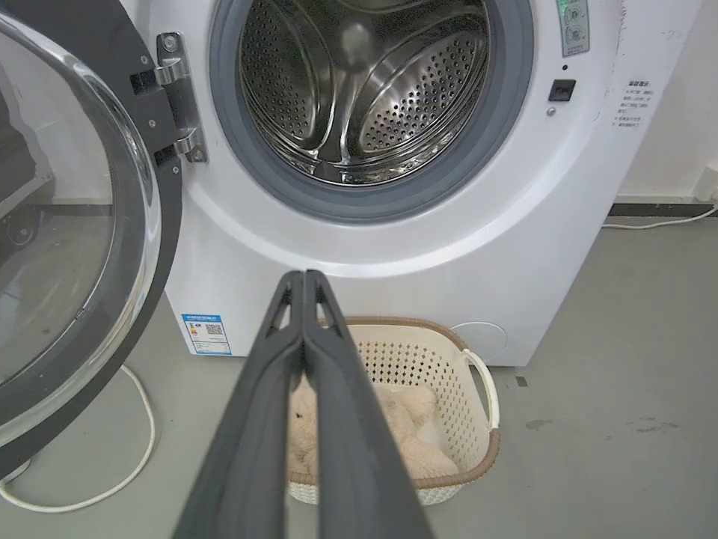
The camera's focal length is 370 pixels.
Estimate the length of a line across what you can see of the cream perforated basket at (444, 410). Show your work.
Actual span: about 23.7 cm
Edge pixels: (406, 319), (473, 480)
Span in the image = sqrt((473 - 406)^2 + (480 - 319)^2) = 174 px
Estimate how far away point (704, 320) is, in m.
0.721
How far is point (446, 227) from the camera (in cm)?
48.8
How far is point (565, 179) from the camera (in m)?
0.414
